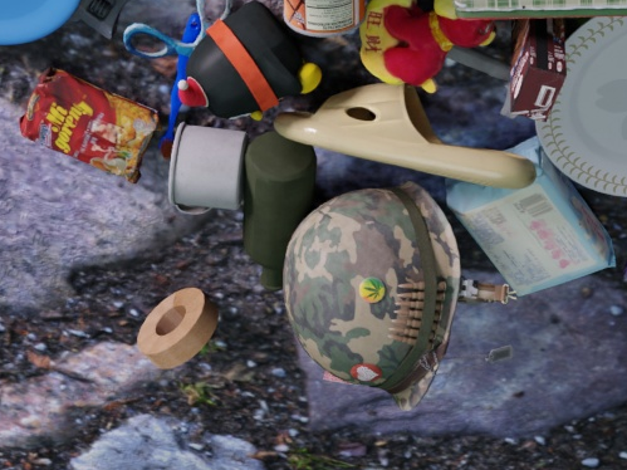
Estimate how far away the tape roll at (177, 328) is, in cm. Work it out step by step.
Edges: (206, 296), (146, 356)
True span across the view ≈ 9.7 cm
Span in pixels = √((206 - 146)² + (356 - 296)²) = 85 px
Focal length ≈ 1150 px
Depth = focal length · true span / span in pixels = 1150 · 9.7 / 85 = 131.2 cm
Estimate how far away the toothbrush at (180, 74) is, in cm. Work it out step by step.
Edges: (197, 14), (161, 152)
True span across the view ≈ 14.1 cm
Span in pixels = √((197 - 161)² + (152 - 14)²) = 143 px
Depth = focal length · true span / span in pixels = 1150 · 14.1 / 143 = 113.4 cm
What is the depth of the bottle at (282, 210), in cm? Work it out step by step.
Edges: (275, 131), (275, 289)
True span across the view ≈ 16.5 cm
Span in pixels = 289 - 131 = 158 px
Depth = focal length · true span / span in pixels = 1150 · 16.5 / 158 = 120.1 cm
